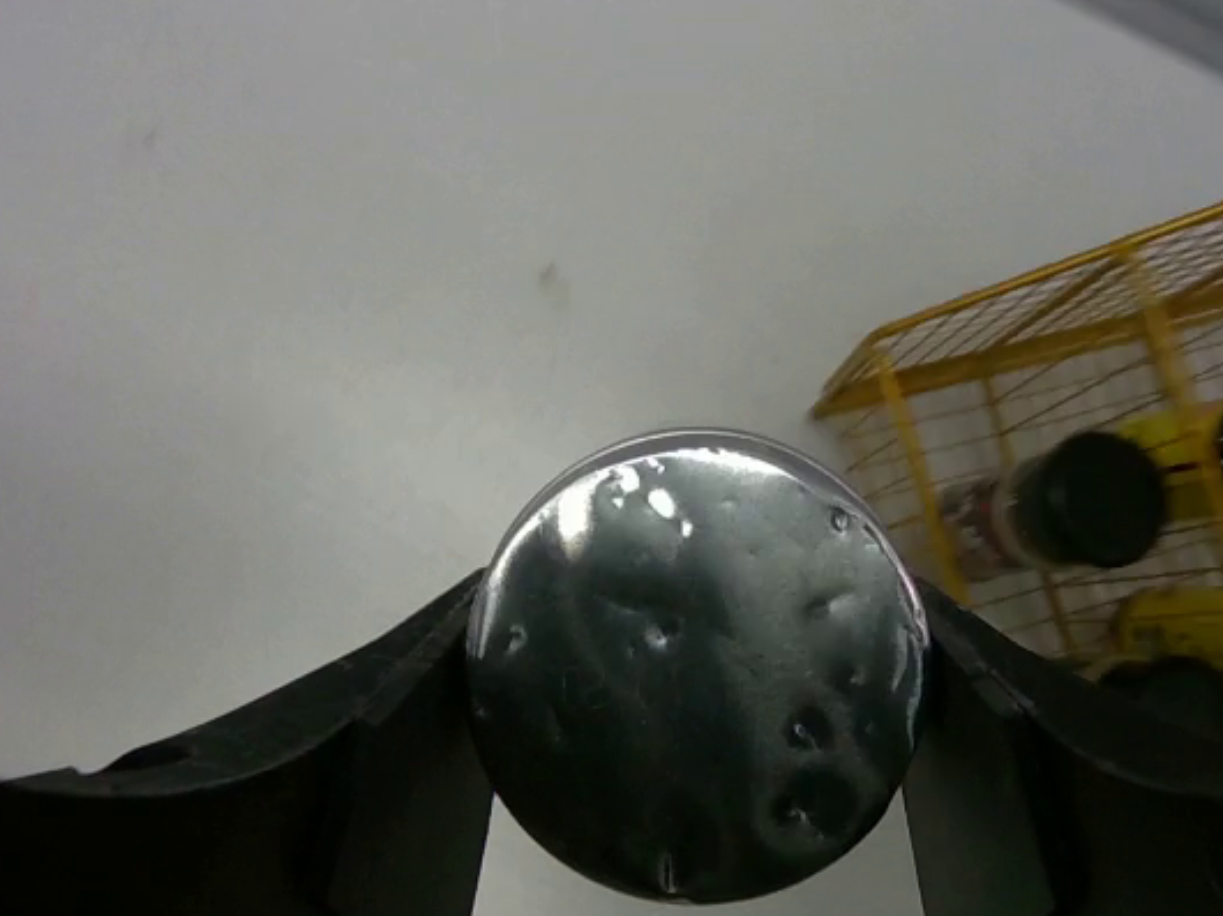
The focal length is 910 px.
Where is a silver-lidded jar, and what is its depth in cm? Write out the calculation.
Pixel: (700, 637)
Opposite edges: (696, 430), (696, 901)
Apparent span = 901 - 430 = 471 px
Actual span ≈ 5.6 cm
Distance from the camera = focal length × actual span / apparent span = 910 × 5.6 / 471 = 10.8 cm
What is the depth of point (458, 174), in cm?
41.7
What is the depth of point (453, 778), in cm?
11.3
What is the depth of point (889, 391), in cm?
29.4
